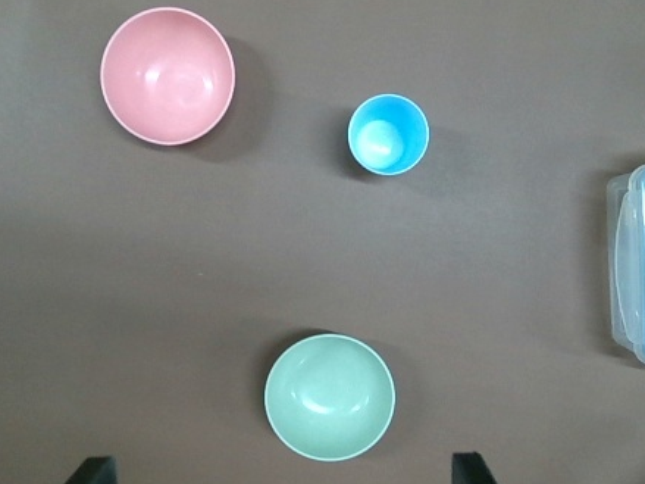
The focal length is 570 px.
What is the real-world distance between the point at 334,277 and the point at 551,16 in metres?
0.367

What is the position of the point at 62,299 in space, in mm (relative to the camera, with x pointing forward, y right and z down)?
(633, -291, 64)

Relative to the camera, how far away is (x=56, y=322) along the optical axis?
0.634 meters

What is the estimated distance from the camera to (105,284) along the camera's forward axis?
0.632 meters

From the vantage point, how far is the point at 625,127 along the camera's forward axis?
0.620 meters

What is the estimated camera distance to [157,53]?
1.973 feet

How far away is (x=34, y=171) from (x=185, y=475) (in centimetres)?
38.1

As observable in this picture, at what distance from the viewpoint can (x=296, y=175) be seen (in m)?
0.625

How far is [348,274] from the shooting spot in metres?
0.630

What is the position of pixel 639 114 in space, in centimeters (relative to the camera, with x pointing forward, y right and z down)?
(61.9, 34.7, -14.0)

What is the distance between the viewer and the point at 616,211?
613mm

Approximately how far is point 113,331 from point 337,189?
296 millimetres

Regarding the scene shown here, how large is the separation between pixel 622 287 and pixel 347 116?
34.6cm

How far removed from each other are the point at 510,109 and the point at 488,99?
27 millimetres

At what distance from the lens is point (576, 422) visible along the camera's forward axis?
25.04 inches

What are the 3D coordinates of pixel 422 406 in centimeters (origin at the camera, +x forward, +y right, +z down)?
(63.7, 11.3, 18.6)

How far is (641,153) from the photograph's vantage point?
621 millimetres

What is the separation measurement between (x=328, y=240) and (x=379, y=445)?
0.239 meters
